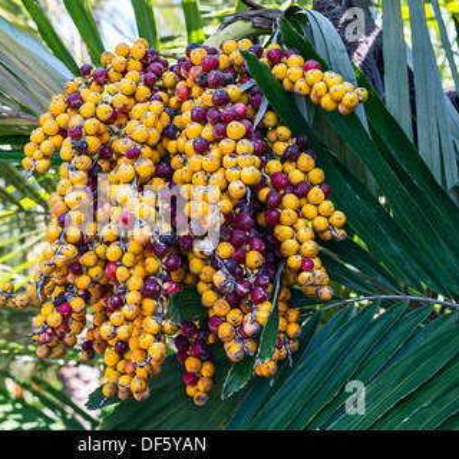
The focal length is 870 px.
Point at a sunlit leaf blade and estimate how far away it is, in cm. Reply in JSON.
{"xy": [346, 188], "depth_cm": 72.0}
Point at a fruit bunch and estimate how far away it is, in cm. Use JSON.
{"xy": [180, 211], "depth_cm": 66.7}
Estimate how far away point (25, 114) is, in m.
0.949
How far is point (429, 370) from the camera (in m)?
0.651
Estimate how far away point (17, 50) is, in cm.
87.4
